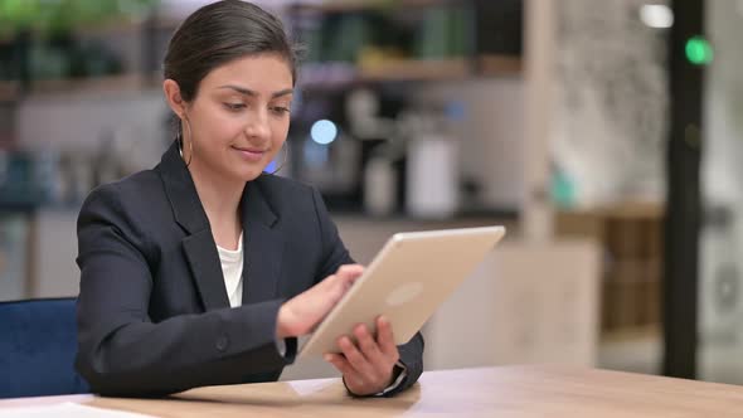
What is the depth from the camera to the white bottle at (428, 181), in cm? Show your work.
Edges: (431, 134), (431, 218)
Physical span parallel to the image plane: about 32.9 cm
Span in pixels = 218 - 134 = 84 px
Focal length: about 1250 px
Distance from the camera = focal length * physical span / span in pixels = 1250 * 32.9 / 84 = 489.6 cm
